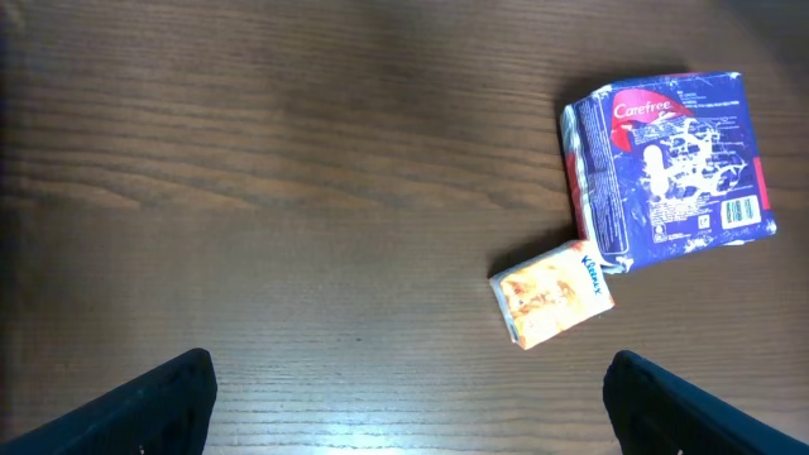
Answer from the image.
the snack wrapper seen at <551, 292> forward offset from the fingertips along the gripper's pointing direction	16.5 cm.
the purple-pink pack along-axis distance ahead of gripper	19.6 cm.
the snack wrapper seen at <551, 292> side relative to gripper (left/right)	Right.
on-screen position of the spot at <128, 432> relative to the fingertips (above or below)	Below.
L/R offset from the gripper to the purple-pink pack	16.9 cm to the right.
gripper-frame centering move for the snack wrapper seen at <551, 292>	10.0 cm to the right, then 9.2 cm down.
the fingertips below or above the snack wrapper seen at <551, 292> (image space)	Below.
